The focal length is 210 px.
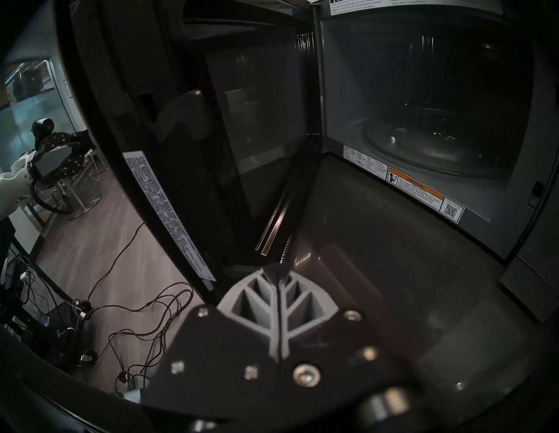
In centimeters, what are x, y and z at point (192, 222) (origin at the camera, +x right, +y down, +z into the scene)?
(-5.0, 0.6, 12.3)

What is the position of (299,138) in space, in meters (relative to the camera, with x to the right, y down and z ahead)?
(0.045, -0.148, 0.421)

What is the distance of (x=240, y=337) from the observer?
63 millimetres

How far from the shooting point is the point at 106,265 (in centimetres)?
156.2

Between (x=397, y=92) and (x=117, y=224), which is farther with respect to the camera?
(x=117, y=224)

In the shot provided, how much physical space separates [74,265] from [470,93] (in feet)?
8.927

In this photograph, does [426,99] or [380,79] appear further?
[426,99]

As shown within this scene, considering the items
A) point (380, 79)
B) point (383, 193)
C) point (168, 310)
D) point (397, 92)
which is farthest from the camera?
point (168, 310)

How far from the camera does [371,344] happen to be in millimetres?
59

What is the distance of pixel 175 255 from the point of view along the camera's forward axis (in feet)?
0.475

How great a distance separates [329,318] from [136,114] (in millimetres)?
114

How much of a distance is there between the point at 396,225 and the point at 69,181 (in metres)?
3.553

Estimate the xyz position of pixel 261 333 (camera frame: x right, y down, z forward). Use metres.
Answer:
(-0.005, 0.040, 0.068)

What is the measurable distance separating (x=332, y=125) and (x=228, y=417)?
49.9 centimetres

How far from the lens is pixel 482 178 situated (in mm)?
257

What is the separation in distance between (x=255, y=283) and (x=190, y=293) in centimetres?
134.0

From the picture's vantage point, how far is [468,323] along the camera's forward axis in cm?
17.4

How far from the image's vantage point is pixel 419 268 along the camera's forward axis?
0.235 meters

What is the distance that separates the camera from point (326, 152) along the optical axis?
0.481 metres

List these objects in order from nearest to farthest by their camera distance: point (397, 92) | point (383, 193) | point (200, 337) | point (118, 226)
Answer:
point (200, 337)
point (383, 193)
point (397, 92)
point (118, 226)

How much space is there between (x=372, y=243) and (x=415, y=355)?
0.465 feet

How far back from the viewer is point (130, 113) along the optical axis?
83 mm

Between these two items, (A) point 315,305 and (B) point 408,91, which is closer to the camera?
(A) point 315,305
